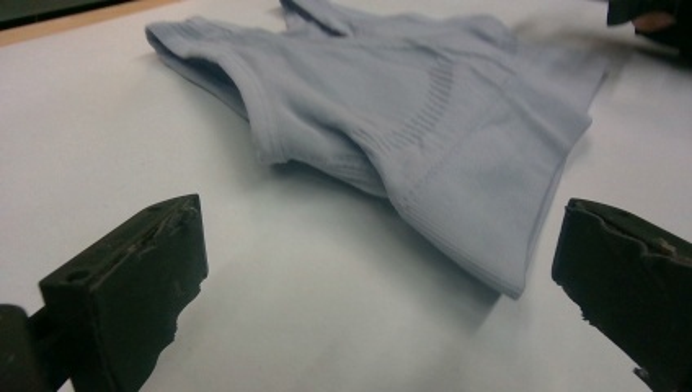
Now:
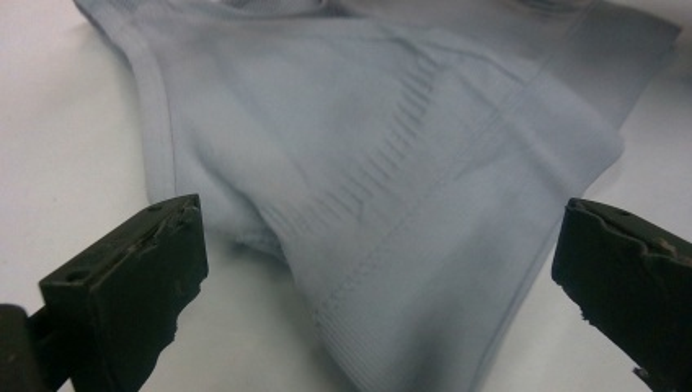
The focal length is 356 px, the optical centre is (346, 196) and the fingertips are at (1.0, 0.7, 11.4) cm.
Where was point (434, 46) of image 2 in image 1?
[448, 50]
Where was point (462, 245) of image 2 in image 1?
[497, 170]
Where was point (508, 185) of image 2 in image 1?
[518, 138]
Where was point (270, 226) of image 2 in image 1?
[360, 143]
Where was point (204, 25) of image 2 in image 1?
[271, 38]
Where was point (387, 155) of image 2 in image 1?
[430, 113]
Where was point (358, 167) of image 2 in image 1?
[411, 119]
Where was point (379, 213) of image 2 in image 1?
[434, 144]
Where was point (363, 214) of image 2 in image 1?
[423, 143]
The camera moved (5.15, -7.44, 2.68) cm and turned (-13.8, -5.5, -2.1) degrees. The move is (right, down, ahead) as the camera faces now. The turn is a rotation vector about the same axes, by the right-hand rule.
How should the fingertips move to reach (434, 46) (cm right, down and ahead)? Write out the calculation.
In image 1: (448, 50)
Lens distortion: small
Corrected for the turn = (448, 50) rotated by (13.8, 5.5, 2.1) degrees = (513, -66)
Disparity in y = -66 - 46 = -112 px
Pixels from centre = -66 - 196 = -262 px
Depth = (focal length · move down - pixels from centre · move ahead) / disparity = (356 · (-7.44) - (-262) · 2.68) / (-112) = (-2648.64 - (-702.16)) / (-112) = -1946.48 / (-112) = 17.4 cm
Right of the camera = (x - centre x) · depth / focal length = (434 - 346) · 17.4 / 356 = 4.3 cm
Down from the camera = (y - centre y) · depth / focal length = (46 - 196) · 17.4 / 356 = -7.3 cm
From the fingertips = (right, down, depth) - fingertips = (4.3, -7.3, 17.4) - (1.0, 0.7, 11.4) = (3.3, -8.0, 6.0) cm
Would the fingertips close on that exact spot? no
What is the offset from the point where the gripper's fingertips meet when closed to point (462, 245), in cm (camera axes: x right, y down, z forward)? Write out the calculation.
In image 1: (497, 170)
Lens distortion: small
Corrected for the turn = (497, 170) rotated by (13.8, 5.5, 2.1) degrees = (550, 84)
Disparity in y = 84 - 245 = -161 px
Pixels from centre = 84 - 196 = -112 px
Depth = (focal length · move down - pixels from centre · move ahead) / disparity = (356 · (-7.44) - (-112) · 2.68) / (-161) = (-2648.64 - (-300.16)) / (-161) = -2348.48 / (-161) = 14.6 cm
Right of the camera = (x - centre x) · depth / focal length = (462 - 346) · 14.6 / 356 = 4.8 cm
Down from the camera = (y - centre y) · depth / focal length = (245 - 196) · 14.6 / 356 = 2.0 cm
From the fingertips = (right, down, depth) - fingertips = (4.8, 2.0, 14.6) - (1.0, 0.7, 11.4) = (3.8, 1.3, 3.2) cm
Would the fingertips close on that exact spot? no
